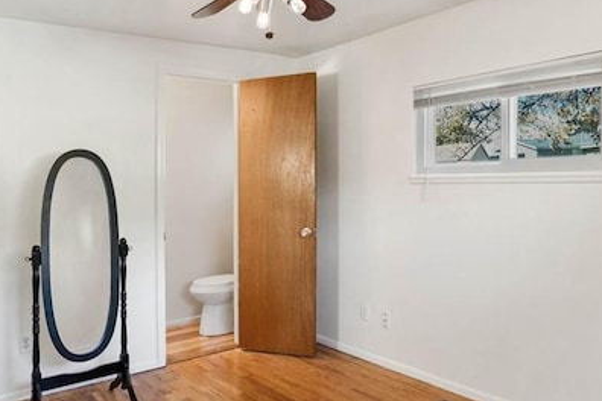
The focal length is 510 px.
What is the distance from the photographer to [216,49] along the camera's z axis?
3972mm

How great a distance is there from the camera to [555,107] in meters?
2.72

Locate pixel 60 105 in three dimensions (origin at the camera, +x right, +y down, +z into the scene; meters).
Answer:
(-1.54, -0.60, 3.29)

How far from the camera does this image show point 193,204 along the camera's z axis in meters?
4.95

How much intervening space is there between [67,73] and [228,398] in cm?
231

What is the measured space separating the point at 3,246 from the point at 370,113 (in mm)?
2559

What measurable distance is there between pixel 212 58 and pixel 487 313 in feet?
8.81

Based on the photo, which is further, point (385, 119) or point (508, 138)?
point (385, 119)

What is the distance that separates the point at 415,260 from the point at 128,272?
197 centimetres

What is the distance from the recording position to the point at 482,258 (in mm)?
2987

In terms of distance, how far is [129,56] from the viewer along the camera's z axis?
3580 millimetres

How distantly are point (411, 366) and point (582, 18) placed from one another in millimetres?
2313

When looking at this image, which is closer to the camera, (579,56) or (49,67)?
(579,56)

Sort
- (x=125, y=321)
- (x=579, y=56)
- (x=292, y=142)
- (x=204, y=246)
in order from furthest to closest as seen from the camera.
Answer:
1. (x=204, y=246)
2. (x=292, y=142)
3. (x=125, y=321)
4. (x=579, y=56)

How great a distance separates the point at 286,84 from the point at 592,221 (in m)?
2.32

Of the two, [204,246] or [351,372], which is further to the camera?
[204,246]

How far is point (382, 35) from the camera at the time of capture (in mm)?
3610

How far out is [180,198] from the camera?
488cm

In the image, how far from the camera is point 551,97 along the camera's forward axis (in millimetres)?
2745

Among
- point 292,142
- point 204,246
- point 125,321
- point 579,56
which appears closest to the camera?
point 579,56

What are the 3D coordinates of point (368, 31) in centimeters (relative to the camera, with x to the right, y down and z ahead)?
(48, -118, 360)

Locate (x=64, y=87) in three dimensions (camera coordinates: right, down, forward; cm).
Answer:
(-152, -72, 331)

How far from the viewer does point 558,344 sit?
2627 millimetres
